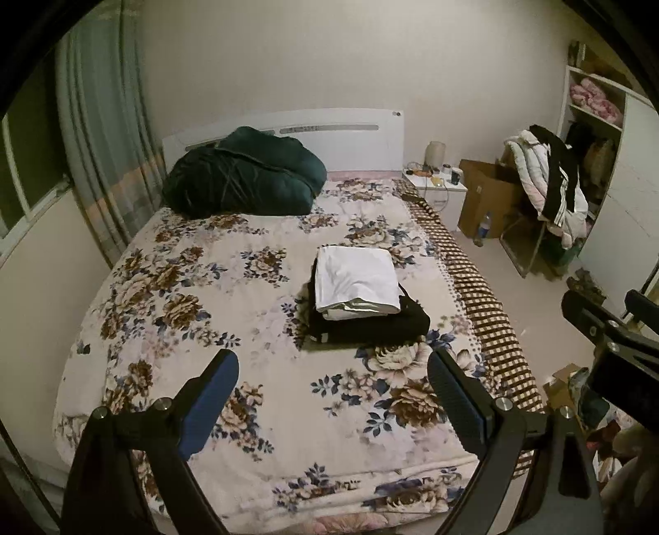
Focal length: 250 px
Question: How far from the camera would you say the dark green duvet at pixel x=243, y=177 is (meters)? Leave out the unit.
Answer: 1.075

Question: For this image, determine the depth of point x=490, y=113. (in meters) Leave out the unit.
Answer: 1.337

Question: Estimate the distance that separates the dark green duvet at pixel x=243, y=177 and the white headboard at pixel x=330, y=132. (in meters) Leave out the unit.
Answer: 0.670

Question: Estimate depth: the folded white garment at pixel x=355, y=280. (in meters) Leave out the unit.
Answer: 0.581

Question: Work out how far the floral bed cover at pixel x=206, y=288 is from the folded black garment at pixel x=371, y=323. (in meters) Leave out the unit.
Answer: 0.563

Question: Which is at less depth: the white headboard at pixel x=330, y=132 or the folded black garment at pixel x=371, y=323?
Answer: folded black garment

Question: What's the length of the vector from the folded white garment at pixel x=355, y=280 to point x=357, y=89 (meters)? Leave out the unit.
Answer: 1.373

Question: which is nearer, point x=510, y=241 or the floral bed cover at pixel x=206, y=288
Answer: floral bed cover at pixel x=206, y=288

